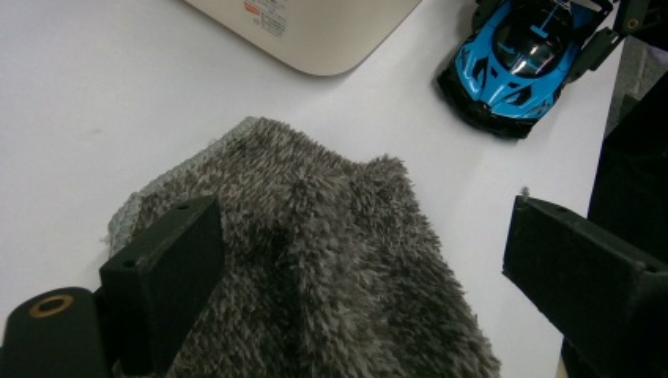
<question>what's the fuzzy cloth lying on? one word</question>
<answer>Table</answer>
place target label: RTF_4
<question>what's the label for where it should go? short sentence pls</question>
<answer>The place target label is RTF_4.</answer>
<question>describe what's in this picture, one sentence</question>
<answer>Black gripper jaws are open around a fuzzy grey-brown cloth on a white surface, with a blue toy car and part of a pale rounded object near the top.</answer>
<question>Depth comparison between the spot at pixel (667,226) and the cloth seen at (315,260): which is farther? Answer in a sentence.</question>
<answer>The spot at pixel (667,226) is the farther one.</answer>
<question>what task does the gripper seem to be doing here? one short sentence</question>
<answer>It seems to be about to grasp a fuzzy cloth.</answer>
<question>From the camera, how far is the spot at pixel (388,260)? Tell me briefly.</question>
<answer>Maybe 12.7 centimetres.</answer>
